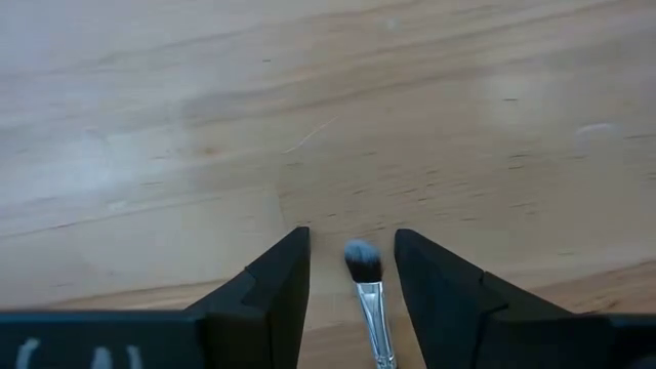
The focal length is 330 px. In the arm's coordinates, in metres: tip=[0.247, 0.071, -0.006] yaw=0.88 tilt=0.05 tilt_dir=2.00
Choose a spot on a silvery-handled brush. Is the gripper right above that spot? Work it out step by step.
Silvery-handled brush: at (361, 252)
Spot straight below the gripper: (361, 246)
Offset right in the image ~ 0.001 m
Offset up in the image ~ -0.002 m
Image right, in the arm's axes = (cos(yaw), sin(yaw)) = (cos(0.88), sin(0.88)) = (0.637, 0.771)
Image up, in the arm's axes = (-sin(yaw), cos(yaw)) = (-0.771, 0.637)
Move = offset right * image right + offset up * image up = 0.001 * (0.637, 0.771) + (-0.002) * (-0.771, 0.637) = (0.002, -0.001) m
Goal = tip + move = (0.247, 0.071) + (0.002, -0.001) = (0.249, 0.070) m
Distance to move = sqrt(0.002**2 + (-0.001)**2) = 0.002 m
Lined up (within 0.02 m)? 0.002 < 0.02, so yes
